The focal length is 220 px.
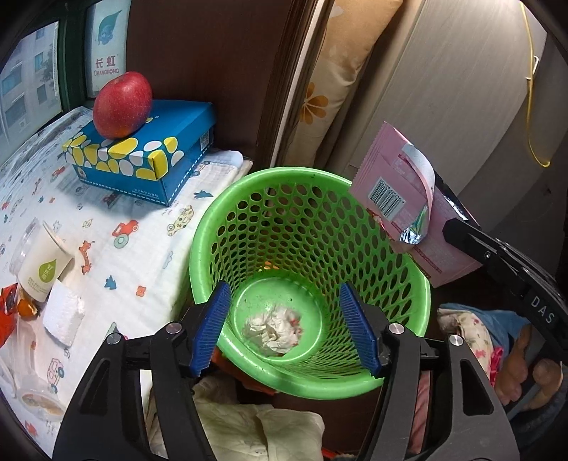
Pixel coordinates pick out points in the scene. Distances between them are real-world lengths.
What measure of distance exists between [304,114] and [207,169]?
39.2 cm

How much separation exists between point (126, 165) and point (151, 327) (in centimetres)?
18.1

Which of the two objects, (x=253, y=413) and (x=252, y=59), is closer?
(x=252, y=59)

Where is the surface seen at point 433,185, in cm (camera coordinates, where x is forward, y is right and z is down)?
(12.4, 10.2, -3.0)

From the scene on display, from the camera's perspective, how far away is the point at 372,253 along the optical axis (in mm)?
311

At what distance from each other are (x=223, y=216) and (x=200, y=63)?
9.58 inches

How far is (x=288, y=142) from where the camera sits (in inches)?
27.00

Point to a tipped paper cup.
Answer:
(44, 266)

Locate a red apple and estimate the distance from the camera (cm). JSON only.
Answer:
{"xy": [123, 105], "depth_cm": 16.8}

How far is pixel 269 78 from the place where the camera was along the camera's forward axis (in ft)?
0.823

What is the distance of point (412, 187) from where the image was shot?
13.0 cm

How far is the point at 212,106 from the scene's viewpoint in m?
0.283

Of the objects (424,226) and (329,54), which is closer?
(424,226)

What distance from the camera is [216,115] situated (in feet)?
0.996

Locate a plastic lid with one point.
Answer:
(39, 404)

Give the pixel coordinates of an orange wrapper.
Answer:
(9, 301)

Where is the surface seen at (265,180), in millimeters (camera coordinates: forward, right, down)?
(263, -25, -60)

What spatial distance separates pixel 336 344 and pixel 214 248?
244 millimetres

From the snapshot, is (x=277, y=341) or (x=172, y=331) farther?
(x=277, y=341)

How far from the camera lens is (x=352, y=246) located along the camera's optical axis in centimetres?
33.7

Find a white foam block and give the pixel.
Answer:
(64,314)

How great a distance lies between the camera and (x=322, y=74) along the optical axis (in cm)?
46.5

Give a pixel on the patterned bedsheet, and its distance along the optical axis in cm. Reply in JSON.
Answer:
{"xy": [142, 255], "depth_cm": 21.0}
